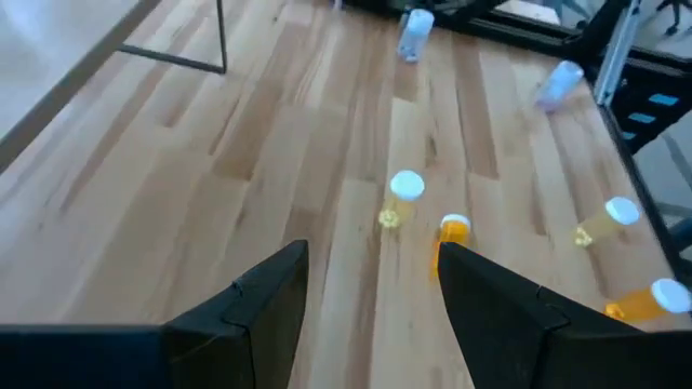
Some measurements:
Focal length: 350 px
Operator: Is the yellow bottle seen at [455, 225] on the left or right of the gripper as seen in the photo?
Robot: I'd say right.
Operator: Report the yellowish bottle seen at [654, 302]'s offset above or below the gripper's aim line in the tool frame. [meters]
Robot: Move the gripper 0.112 meters down.
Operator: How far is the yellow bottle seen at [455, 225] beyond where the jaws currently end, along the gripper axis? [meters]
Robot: That'd be 0.202 meters.
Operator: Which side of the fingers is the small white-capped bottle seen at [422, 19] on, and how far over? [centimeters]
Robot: That's 8.6 centimeters right.
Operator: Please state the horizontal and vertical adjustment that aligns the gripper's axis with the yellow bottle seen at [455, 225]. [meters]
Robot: It's 0.089 meters right and 0.081 meters down.
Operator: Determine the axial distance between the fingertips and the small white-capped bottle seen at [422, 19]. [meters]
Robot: That'd be 0.415 meters.
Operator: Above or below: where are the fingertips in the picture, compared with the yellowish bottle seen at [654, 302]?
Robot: The fingertips appear above the yellowish bottle seen at [654, 302] in the picture.
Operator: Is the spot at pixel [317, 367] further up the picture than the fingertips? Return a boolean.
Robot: False.
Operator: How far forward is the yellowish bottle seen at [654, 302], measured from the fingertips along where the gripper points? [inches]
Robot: 5.0 inches forward.
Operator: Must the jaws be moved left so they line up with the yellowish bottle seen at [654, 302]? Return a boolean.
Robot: false
